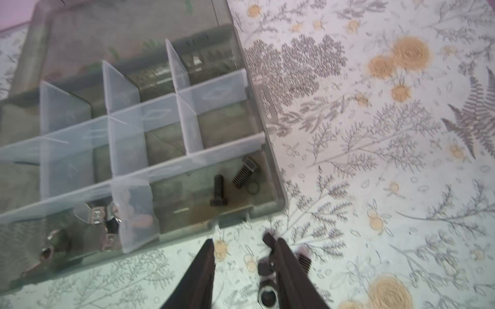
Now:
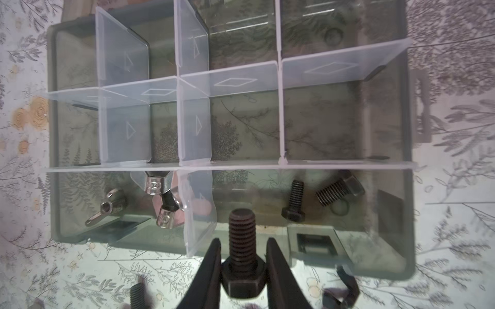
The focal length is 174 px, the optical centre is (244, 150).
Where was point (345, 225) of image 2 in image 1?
[260, 200]
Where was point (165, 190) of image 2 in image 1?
[109, 217]
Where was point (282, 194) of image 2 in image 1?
[211, 191]
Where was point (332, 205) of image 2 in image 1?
[248, 188]
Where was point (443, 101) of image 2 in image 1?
[295, 102]
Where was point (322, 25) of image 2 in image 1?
[216, 71]
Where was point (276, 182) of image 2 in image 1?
[205, 183]
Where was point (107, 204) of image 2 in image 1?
[47, 250]
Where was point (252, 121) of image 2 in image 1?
[180, 142]
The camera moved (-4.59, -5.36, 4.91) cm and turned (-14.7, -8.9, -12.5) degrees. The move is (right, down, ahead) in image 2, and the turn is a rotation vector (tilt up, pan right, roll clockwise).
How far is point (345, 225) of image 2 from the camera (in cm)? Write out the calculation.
Match in image 1: (260, 200)
Lens distortion: small
Corrected for the turn = (260, 200) rotated by (14.7, 8.9, 12.5) degrees = (280, 160)
Shift in x = 280 - 345 = -65 px
Pixels from centre = 280 - 244 = 36 px
Depth = (focal length × move right - pixels from centre × move ahead) / shift = (174 × (-4.59) - 36 × 4.91) / (-65) = (-798.66 - 176.76) / (-65) = -975.42 / (-65) = 15.0 cm
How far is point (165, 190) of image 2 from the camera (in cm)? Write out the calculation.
Match in image 1: (109, 217)
Lens distortion: small
Corrected for the turn = (109, 217) rotated by (14.7, 8.9, 12.5) degrees = (147, 142)
Shift in y = 142 - 190 = -48 px
Pixels from centre = 142 - 150 = -8 px
Depth = (focal length × move down - pixels from centre × move ahead) / shift = (174 × (-5.36) - (-8) × 4.91) / (-48) = (-932.64 - (-39.28)) / (-48) = -893.36 / (-48) = 18.6 cm
